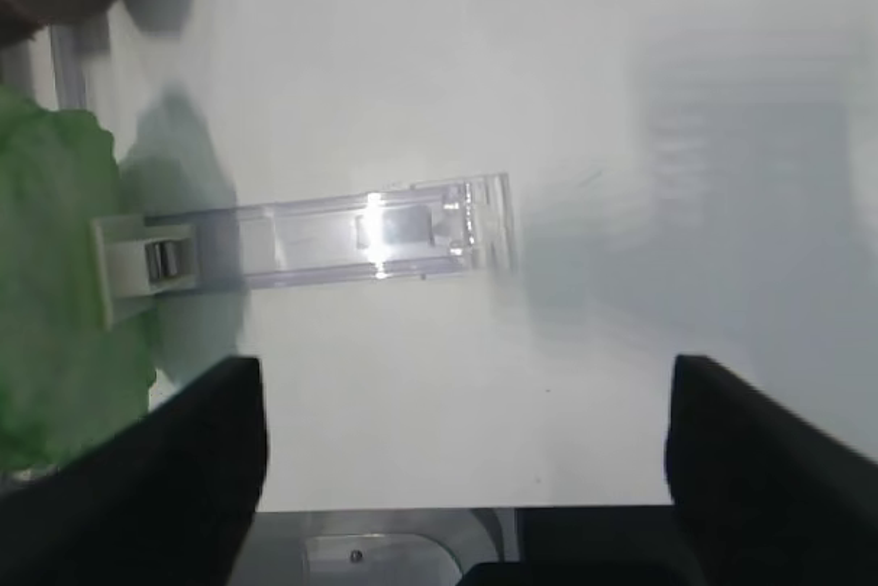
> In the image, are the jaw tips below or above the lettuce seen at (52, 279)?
Below
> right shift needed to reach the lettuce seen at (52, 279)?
No
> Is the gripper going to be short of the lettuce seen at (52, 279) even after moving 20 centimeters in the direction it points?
No
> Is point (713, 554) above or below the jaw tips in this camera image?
Below
